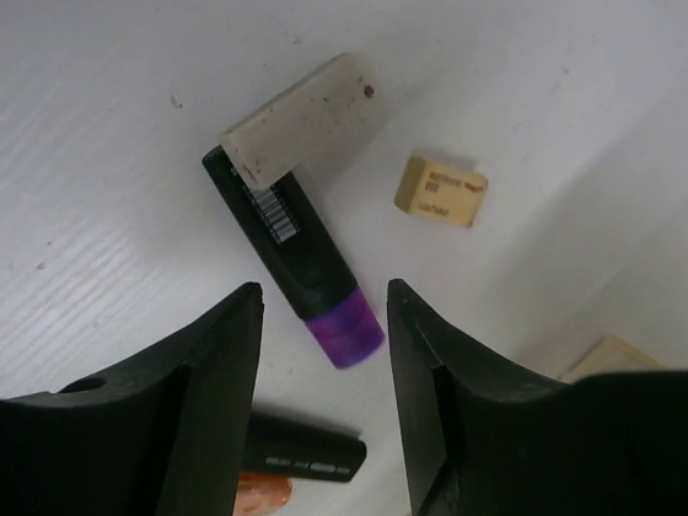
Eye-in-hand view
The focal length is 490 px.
- If the small tan eraser located at (440, 192) tows the orange cap located at (263, 494) behind it, which way is the pair heading in the image, left or right?
(1) right
(2) left
- 1
- Cropping steadily from the left border, which object starts losing pixels first: the orange cap located at (263, 494) or the small tan eraser located at (440, 192)?
(1) the orange cap
(2) the small tan eraser
- 1
